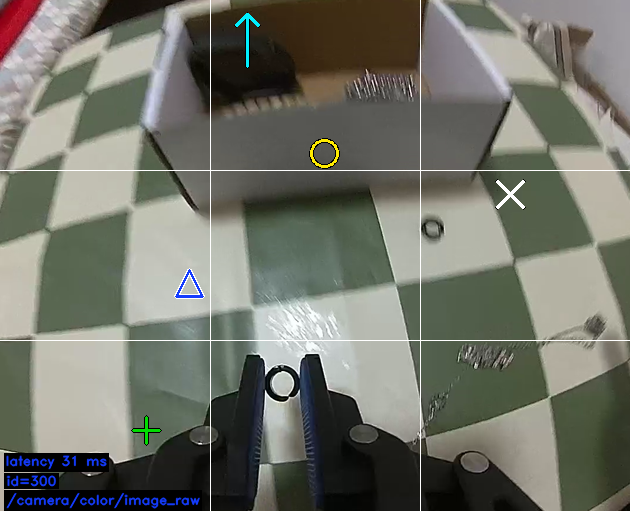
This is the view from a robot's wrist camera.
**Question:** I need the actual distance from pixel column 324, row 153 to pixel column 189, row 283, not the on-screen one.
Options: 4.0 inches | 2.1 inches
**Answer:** 4.0 inches

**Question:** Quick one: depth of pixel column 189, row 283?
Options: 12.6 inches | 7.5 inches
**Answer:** 7.5 inches

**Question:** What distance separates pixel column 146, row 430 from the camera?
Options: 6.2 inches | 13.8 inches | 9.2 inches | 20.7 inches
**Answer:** 6.2 inches

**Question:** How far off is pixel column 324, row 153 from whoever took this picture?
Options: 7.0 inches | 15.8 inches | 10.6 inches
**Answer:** 7.0 inches

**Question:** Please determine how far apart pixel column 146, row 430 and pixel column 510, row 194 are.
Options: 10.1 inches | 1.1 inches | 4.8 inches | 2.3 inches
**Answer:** 10.1 inches

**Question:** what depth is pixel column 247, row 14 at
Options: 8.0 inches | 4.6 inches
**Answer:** 8.0 inches

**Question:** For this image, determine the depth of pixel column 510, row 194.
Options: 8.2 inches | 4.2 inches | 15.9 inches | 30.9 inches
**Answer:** 8.2 inches

